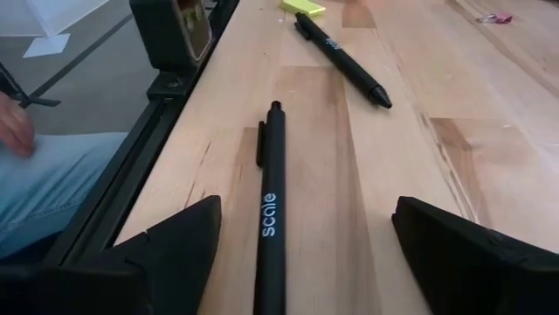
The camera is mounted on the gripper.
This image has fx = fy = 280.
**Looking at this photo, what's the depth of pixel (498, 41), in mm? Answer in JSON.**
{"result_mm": 221}

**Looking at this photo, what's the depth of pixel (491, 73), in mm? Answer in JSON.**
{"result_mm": 187}

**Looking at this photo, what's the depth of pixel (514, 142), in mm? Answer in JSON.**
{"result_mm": 141}

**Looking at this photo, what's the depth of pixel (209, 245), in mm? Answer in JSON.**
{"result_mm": 91}

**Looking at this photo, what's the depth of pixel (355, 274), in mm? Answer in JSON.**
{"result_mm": 97}

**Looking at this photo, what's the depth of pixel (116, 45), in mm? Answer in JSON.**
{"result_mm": 2140}

